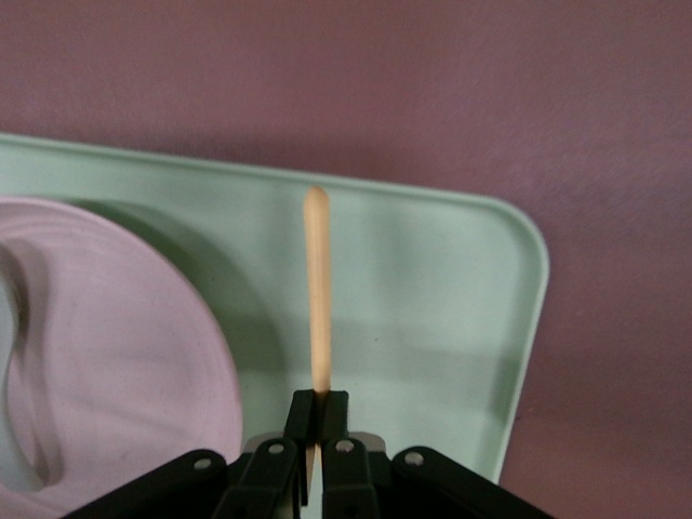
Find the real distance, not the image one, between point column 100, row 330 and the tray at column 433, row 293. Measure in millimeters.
~176 millimeters

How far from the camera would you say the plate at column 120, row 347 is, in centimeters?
~22.3 centimeters

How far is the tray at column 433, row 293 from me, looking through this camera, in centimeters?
~20.2 centimeters

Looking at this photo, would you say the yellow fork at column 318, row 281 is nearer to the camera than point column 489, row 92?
Yep

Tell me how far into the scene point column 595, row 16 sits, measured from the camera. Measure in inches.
~6.8 inches

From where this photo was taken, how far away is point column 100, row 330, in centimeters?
~22.2 centimeters

